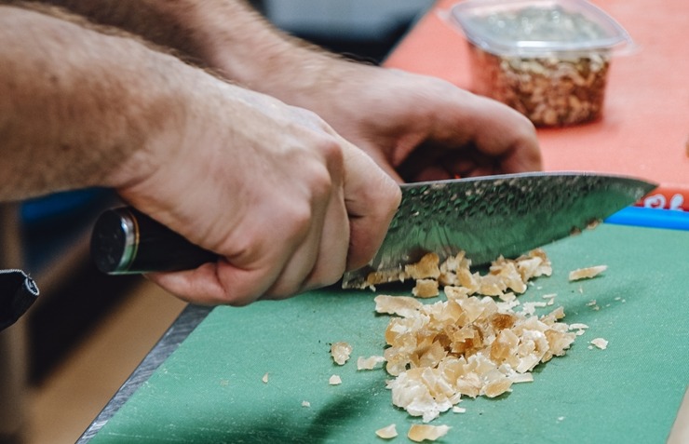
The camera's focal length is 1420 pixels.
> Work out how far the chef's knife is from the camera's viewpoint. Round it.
Roughly 30 inches
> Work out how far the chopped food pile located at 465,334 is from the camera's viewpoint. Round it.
Roughly 28 inches
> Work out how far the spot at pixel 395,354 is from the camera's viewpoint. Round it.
Roughly 28 inches
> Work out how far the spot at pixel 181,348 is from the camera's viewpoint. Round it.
Roughly 29 inches
